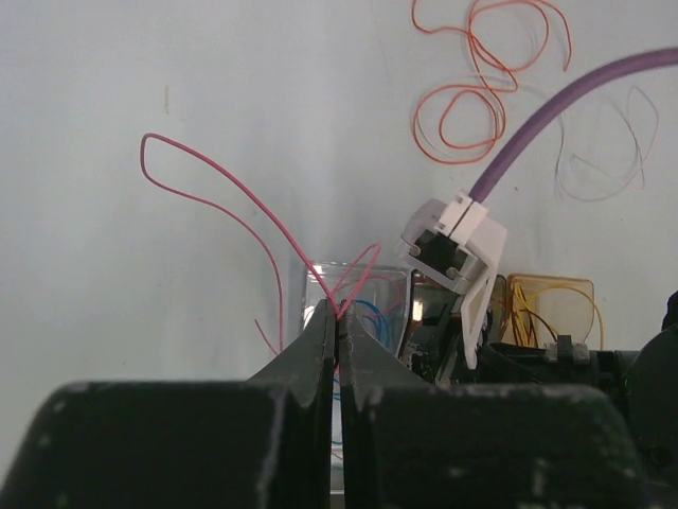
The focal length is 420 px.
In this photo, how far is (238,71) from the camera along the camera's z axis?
372mm

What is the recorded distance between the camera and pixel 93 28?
352 millimetres

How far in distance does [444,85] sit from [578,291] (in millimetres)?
243

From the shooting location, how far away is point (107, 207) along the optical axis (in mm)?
338

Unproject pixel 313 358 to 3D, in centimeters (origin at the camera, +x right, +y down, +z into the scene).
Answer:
(-0.6, 2.2, 9.1)

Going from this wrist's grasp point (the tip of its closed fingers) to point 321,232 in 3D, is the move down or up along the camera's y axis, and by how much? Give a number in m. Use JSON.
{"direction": "up", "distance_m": 0.040}

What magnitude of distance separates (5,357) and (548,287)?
0.45 m

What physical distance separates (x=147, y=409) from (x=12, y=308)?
14.69 inches

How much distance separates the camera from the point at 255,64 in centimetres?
37.5

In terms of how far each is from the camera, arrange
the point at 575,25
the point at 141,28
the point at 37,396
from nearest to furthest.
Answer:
the point at 37,396 < the point at 141,28 < the point at 575,25

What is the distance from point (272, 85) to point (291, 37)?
5.2 centimetres

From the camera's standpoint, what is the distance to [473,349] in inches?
7.89

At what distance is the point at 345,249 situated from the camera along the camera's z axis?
37.2cm

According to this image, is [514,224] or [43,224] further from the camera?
[514,224]

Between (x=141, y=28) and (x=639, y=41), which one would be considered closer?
(x=141, y=28)

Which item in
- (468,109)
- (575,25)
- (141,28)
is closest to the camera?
(141,28)

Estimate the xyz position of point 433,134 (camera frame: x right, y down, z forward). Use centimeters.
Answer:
(8.8, -12.0, 40.1)

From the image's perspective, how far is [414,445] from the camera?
3.1cm

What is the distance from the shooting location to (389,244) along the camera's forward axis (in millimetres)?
380

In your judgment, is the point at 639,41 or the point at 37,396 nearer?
the point at 37,396

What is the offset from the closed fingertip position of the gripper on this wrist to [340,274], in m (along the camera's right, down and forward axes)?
(0.000, -0.003, 0.218)

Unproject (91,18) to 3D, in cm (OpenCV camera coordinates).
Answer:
(-21.6, -20.5, 35.2)

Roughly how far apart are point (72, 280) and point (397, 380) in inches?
13.25

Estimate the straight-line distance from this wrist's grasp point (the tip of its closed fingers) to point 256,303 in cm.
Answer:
21.6

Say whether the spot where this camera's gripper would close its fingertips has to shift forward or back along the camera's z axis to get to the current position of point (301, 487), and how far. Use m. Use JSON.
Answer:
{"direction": "back", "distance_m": 0.097}

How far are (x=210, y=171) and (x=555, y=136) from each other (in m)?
0.35

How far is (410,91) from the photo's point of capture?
401 mm
